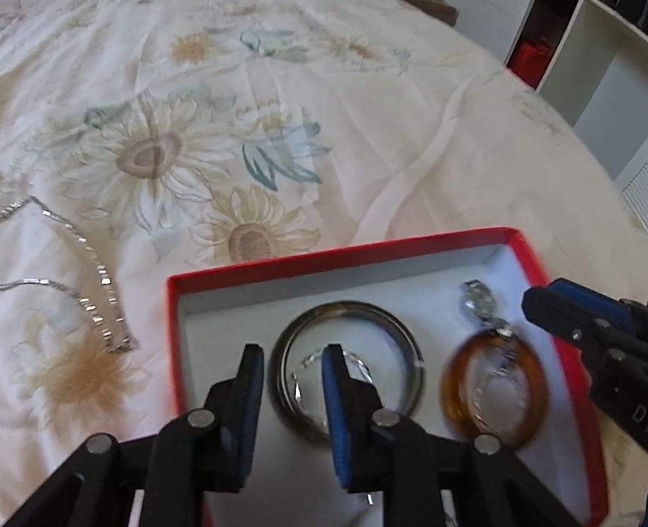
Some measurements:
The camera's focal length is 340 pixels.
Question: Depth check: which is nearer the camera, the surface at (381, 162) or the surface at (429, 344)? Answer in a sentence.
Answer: The surface at (429, 344) is nearer.

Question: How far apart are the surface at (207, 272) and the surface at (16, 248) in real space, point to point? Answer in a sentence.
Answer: The distance is about 15.9 cm.

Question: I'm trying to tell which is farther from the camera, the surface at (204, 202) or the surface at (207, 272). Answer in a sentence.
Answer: The surface at (204, 202) is further.

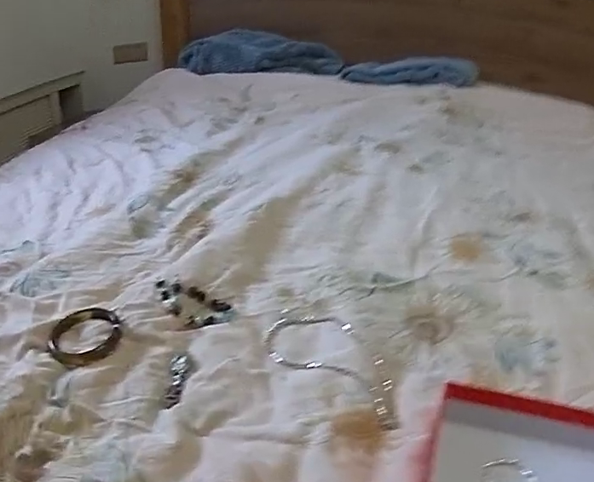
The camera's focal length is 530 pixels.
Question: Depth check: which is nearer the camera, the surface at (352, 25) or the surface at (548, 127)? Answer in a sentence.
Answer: The surface at (548, 127) is nearer.

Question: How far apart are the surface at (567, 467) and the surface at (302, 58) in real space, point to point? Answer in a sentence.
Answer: The distance is about 151.2 cm.

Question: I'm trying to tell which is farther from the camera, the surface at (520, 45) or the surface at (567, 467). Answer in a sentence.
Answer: The surface at (520, 45) is further.

